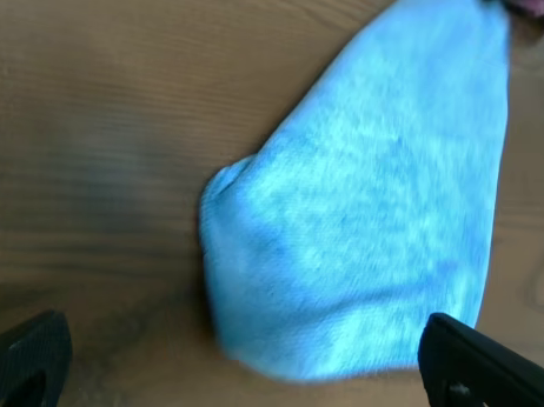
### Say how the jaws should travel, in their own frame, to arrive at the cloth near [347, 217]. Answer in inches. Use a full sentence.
It's 2.5 in to the right, 1.4 in down and 4.9 in forward in the gripper's frame.

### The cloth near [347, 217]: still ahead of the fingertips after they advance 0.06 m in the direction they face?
Yep

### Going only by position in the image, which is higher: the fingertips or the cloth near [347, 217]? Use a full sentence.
In the image, the cloth near [347, 217] appears higher than the fingertips.

